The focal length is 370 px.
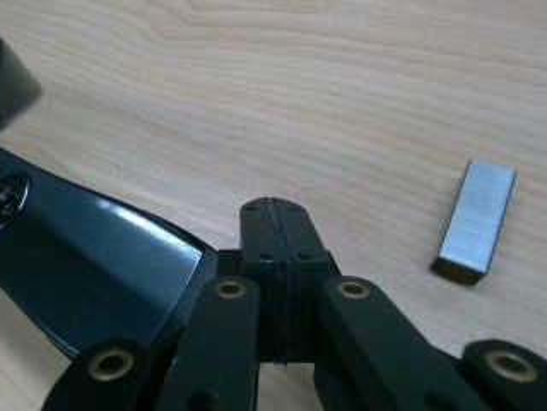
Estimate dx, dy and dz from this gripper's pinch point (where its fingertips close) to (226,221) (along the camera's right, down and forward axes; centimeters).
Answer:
(-1.5, -0.1, 1.9)

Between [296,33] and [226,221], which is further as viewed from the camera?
[296,33]

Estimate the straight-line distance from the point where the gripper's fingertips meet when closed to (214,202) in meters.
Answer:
0.03

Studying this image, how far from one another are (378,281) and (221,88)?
0.346 feet

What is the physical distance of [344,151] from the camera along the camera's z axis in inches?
5.49

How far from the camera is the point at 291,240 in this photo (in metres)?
0.08

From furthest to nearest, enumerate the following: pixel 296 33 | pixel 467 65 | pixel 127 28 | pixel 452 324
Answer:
pixel 127 28, pixel 296 33, pixel 467 65, pixel 452 324

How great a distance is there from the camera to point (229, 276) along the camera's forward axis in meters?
0.07

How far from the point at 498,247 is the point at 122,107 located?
0.16 m

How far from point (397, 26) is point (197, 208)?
11.8cm

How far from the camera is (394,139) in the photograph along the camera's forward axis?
0.14 meters

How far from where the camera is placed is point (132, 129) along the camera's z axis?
0.524 feet

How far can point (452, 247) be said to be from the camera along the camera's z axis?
107 millimetres

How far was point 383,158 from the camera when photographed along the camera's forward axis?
0.14 metres

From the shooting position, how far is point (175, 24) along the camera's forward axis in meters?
0.19

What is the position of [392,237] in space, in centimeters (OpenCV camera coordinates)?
(3.7, 1.0, 12.1)

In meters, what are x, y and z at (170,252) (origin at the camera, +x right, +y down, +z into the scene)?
(-0.032, 0.014, 0.112)

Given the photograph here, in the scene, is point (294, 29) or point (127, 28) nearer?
point (294, 29)

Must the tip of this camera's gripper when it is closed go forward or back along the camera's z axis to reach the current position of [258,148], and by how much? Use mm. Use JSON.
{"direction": "forward", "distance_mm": 33}

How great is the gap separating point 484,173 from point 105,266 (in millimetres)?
120

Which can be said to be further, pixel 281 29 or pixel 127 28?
pixel 127 28

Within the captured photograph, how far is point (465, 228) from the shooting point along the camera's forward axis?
0.11 m

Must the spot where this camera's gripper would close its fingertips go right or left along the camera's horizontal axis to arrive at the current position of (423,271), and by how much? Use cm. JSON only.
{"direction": "right", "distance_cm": 4.6}

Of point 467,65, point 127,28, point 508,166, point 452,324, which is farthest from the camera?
point 127,28

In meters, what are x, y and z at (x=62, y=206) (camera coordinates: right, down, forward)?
(-0.076, 0.000, 0.128)

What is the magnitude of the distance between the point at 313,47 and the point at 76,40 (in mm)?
135

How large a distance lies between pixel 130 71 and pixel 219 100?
56 millimetres
